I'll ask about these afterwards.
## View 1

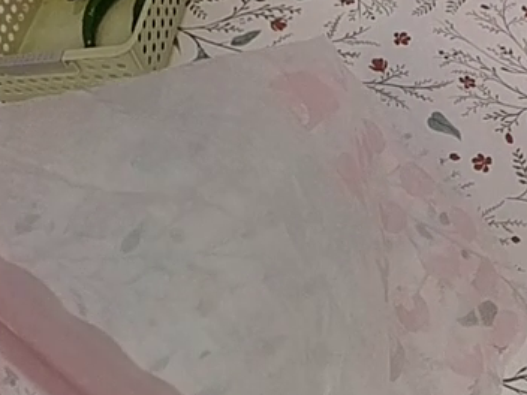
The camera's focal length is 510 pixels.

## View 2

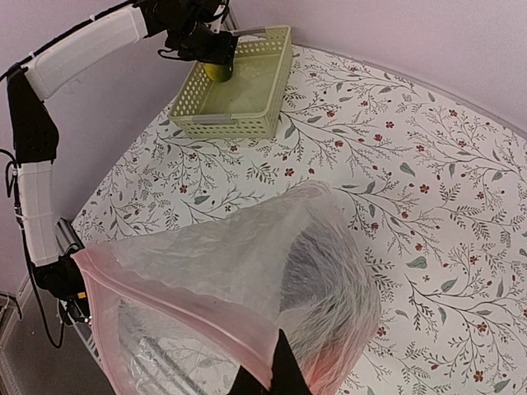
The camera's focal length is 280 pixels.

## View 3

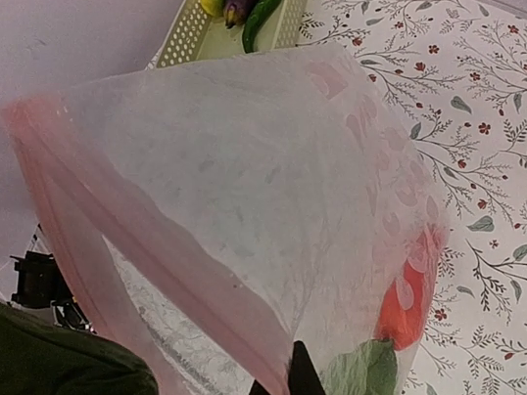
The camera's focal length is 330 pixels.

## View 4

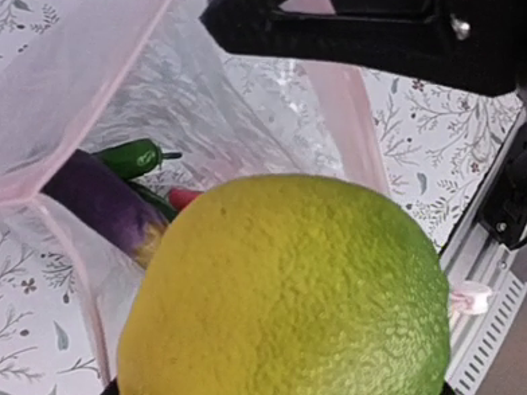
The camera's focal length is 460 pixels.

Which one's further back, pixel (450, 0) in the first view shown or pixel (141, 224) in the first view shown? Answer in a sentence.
Between pixel (450, 0) in the first view shown and pixel (141, 224) in the first view shown, the one lying at greater depth is pixel (450, 0) in the first view shown.
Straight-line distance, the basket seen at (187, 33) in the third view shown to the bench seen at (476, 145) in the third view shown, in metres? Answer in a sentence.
The straight-line distance between the basket seen at (187, 33) in the third view shown and the bench seen at (476, 145) in the third view shown is 0.497 m.
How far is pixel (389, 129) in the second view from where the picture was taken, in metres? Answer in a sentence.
The camera's distance to pixel (389, 129) in the second view comes out to 0.477 m.
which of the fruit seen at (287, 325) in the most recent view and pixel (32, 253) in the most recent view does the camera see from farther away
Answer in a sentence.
Given the fruit seen at (287, 325) in the most recent view and pixel (32, 253) in the most recent view, the farther one from the lens is pixel (32, 253) in the most recent view.
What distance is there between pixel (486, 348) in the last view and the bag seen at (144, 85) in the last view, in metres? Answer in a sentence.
The 3D distance between pixel (486, 348) in the last view and the bag seen at (144, 85) in the last view comes to 0.469 m.
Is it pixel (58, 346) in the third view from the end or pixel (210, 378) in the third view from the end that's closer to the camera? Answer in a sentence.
Out of pixel (58, 346) in the third view from the end and pixel (210, 378) in the third view from the end, closest to the camera is pixel (210, 378) in the third view from the end.
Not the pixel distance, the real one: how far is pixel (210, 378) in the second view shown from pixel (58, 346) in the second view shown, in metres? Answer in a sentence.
The Euclidean distance from pixel (210, 378) in the second view shown to pixel (58, 346) in the second view shown measures 0.477 m.
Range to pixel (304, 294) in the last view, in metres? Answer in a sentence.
Relative to the camera, pixel (304, 294) in the last view sits at a depth of 0.067 m.
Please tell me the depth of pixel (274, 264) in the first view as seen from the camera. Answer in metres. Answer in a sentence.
The camera is separated from pixel (274, 264) in the first view by 0.356 m.
